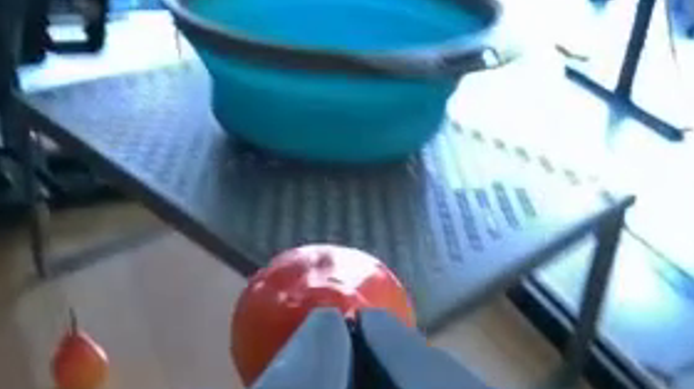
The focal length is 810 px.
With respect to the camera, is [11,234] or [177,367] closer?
[177,367]

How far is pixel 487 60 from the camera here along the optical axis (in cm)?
38.6

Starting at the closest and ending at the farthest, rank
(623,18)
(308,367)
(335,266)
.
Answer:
(308,367), (335,266), (623,18)

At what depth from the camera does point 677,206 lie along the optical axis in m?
2.572

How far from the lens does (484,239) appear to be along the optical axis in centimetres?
39.2

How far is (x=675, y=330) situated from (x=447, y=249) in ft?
5.922

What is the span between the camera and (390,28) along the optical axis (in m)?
0.529

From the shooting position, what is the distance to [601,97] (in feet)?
10.973

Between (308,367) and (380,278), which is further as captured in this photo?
(380,278)

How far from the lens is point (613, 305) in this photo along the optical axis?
206.0 centimetres

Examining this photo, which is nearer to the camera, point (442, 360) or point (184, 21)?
point (442, 360)

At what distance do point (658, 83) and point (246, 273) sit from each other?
3.539m

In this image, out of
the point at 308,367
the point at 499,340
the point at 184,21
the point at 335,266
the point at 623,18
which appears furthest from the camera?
the point at 623,18

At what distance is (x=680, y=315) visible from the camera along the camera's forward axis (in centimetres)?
205.4

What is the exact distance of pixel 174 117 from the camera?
0.478m

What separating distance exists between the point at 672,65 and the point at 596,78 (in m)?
0.574

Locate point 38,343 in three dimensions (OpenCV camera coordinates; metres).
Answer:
(-0.194, 0.093, 0.490)

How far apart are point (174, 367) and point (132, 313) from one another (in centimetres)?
6.3

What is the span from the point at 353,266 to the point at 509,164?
1.164 feet

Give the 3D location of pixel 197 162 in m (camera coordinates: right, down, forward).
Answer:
(-0.082, -0.017, 0.433)

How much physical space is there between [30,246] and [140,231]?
8.2 centimetres

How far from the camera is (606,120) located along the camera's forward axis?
10.375 feet

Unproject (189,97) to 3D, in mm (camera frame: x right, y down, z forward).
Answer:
(-101, -61, 506)
